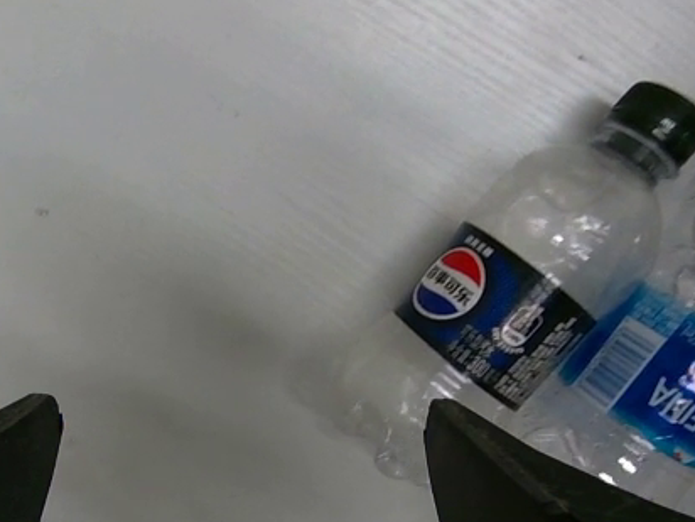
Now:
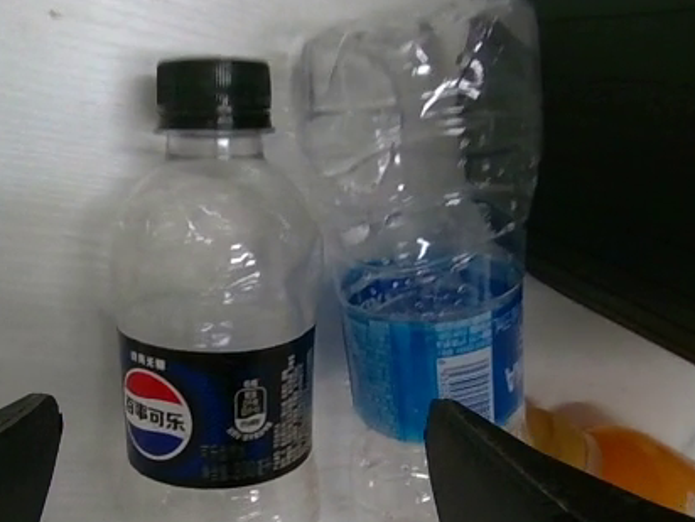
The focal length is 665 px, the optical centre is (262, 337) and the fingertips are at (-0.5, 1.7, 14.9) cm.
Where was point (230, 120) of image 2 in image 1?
[662, 137]
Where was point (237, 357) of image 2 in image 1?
[545, 282]
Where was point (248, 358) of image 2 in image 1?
[551, 291]
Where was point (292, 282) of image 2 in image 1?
[616, 274]
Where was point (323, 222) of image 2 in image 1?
[663, 254]
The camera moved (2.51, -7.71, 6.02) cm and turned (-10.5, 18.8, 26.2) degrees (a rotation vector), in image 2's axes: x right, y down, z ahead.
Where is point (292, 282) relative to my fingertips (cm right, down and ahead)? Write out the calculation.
Match in image 1: (616, 274)
Lens distortion: small
Corrected for the turn = (616, 274) rotated by (10.5, -18.8, -26.2) degrees = (301, 66)
Parallax in y = 66 − 282 = -216 px
Pixels from centre = 66 − 337 = -271 px
Depth = (focal length × move down − pixels from centre × move ahead) / parallax = (665 × (-7.71) − (-271) × 6.02) / (-216) = (-5127.15 − (-1631.42)) / (-216) = -3495.73 / (-216) = 16.2 cm
Right of the camera = (x − centre x) × depth / focal length = (292 − 262) × 16.2 / 665 = 0.7 cm
Down from the camera = (y − centre y) × depth / focal length = (282 − 337) × 16.2 / 665 = -1.3 cm
Offset = (right, down, depth) − fingertips = (0.7, -1.3, 16.2) − (-0.5, 1.7, 14.9) = (1.2, -3.0, 1.3) cm
Between the fingers? no
